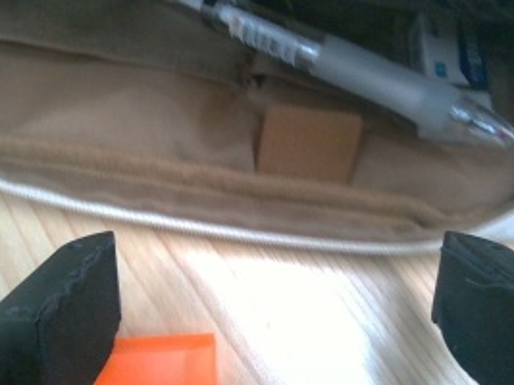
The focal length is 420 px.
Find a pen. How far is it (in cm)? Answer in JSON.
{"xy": [422, 99], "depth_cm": 10.8}
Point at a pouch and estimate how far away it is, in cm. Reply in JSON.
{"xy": [91, 104], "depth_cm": 12.7}
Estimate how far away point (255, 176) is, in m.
0.112
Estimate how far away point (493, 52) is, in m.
0.126
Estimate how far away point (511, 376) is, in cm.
7.1
